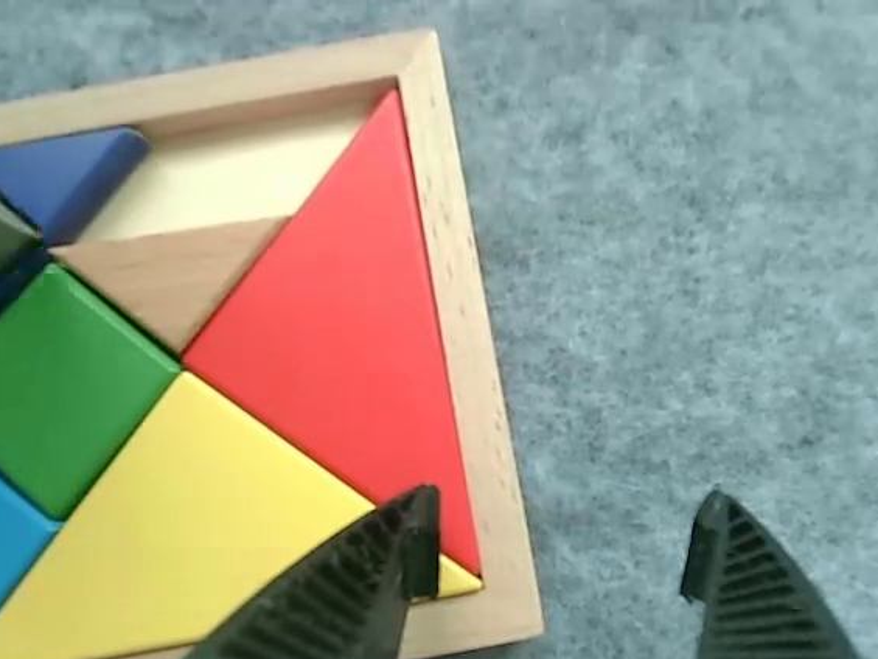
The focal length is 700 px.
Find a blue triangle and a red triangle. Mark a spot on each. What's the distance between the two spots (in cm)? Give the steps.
Blue triangle: pixel (56, 179), depth ~ 14.0 cm
Red triangle: pixel (322, 342), depth ~ 13.4 cm
Gap in the image plane ~ 6.3 cm
Depth gap = 14.0 - 13.4 = 0.6 cm
Total distance = sqrt(gap in the image plane**2 + depth gap**2) = sqrt(6.3**2 + 0.6**2) = 6.3 cm
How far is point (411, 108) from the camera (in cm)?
14.3
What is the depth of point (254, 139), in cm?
14.8
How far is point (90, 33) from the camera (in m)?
0.156
